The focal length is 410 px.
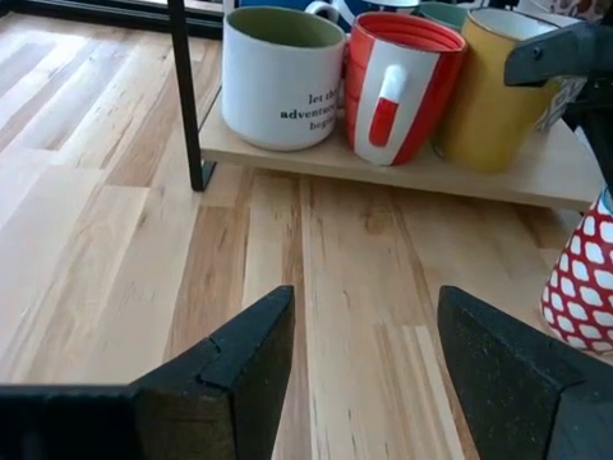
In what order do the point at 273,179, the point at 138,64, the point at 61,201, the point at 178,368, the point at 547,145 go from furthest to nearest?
the point at 138,64 → the point at 547,145 → the point at 273,179 → the point at 61,201 → the point at 178,368

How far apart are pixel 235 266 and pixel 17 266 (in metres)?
0.146

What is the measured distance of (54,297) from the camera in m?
0.280

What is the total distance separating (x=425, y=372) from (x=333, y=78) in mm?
229

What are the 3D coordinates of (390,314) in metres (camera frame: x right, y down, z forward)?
(0.062, 0.062, 0.299)

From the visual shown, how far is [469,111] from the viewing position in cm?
33.5

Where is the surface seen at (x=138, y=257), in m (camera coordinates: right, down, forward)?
(-0.123, 0.020, 0.313)

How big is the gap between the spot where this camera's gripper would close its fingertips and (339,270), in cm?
21.8

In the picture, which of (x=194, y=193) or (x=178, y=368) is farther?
(x=194, y=193)

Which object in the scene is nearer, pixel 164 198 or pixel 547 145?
pixel 164 198

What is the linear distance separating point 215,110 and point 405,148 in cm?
17.7

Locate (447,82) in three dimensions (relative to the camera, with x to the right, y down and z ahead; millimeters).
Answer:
(107, -112, 307)

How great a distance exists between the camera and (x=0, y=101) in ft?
1.459

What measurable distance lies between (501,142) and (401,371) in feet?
0.696

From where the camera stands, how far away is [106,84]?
0.500m

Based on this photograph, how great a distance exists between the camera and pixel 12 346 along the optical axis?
252 mm

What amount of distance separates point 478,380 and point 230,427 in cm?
5.1

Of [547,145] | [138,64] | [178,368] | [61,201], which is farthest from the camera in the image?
[138,64]

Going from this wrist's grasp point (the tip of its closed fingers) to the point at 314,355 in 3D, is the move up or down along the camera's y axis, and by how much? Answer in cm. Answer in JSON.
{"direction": "down", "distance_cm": 6.2}

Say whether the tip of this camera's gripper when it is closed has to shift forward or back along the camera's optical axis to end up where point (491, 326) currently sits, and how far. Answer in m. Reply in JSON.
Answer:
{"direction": "back", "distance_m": 0.030}

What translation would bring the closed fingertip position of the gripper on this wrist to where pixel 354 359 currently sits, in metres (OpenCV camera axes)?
(0.014, 0.065, 0.161)

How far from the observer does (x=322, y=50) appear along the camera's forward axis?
0.996 ft

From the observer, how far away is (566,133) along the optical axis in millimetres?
461

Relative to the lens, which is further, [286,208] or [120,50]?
[120,50]

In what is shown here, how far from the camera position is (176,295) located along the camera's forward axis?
292 mm

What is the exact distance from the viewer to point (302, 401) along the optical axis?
0.805ft

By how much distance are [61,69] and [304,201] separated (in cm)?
36.0
